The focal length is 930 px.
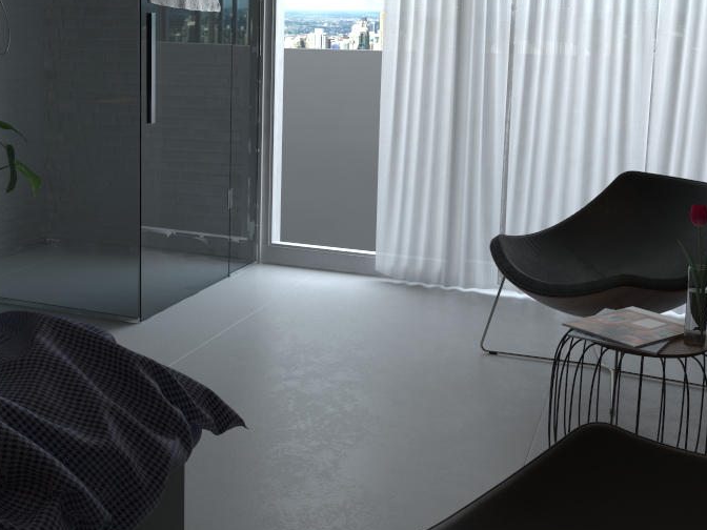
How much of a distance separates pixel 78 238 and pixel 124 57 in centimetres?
79

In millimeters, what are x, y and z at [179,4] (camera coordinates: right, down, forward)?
(-730, -1093, 3791)

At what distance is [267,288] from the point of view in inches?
175

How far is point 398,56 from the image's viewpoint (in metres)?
4.34

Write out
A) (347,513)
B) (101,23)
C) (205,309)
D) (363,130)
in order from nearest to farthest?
(347,513) < (101,23) < (205,309) < (363,130)

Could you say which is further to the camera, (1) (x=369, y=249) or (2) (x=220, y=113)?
(1) (x=369, y=249)

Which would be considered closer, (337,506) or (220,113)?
(337,506)

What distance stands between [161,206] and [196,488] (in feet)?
5.46

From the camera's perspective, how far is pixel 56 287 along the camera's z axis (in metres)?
3.94

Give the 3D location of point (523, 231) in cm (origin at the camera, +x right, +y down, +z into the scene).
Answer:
(79, -16, 441)

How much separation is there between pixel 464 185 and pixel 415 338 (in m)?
0.98

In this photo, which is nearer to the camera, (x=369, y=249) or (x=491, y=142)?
(x=491, y=142)

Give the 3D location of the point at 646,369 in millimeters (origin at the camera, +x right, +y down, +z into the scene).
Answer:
(1073, 378, 3557)

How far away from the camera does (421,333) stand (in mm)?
3859

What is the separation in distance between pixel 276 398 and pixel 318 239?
1.84 metres

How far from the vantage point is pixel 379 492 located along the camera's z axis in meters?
2.52

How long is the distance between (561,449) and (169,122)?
8.32 ft

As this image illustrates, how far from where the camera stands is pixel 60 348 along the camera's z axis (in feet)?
5.49

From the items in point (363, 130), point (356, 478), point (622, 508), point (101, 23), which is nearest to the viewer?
point (622, 508)

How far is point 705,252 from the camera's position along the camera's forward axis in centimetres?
338

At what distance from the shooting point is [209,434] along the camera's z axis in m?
2.82

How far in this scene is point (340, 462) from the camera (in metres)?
2.68

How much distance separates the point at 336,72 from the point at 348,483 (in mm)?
2594
